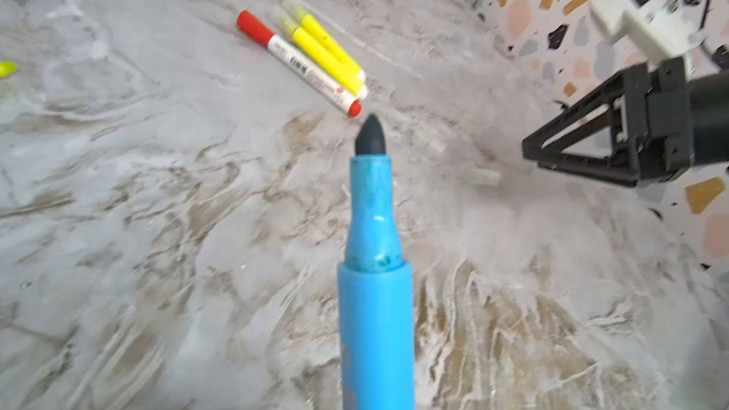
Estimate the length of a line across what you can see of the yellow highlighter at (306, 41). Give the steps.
Real span: about 13.9 cm
Edges: (273, 12), (366, 95)
Apparent span = sqrt((366 - 273)^2 + (95 - 12)^2) = 125 px
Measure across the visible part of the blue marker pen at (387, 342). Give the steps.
Real span: about 1.3 cm
Edges: (341, 344), (413, 342)
Apparent span = sqrt((413 - 341)^2 + (344 - 342)^2) = 72 px
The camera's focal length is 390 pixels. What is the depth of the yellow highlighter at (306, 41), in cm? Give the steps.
Distance = focal length * real span / apparent span = 390 * 13.9 / 125 = 43.4 cm
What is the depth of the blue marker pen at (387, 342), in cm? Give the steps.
Distance = focal length * real span / apparent span = 390 * 1.3 / 72 = 7.0 cm
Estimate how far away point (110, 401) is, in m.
0.180
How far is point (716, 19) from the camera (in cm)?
54.0
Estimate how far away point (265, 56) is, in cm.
37.8
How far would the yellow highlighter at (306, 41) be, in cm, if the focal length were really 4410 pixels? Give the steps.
Distance = focal length * real span / apparent span = 4410 * 13.9 / 125 = 490.4 cm
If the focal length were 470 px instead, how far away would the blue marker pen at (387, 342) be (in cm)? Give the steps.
Distance = focal length * real span / apparent span = 470 * 1.3 / 72 = 8.5 cm
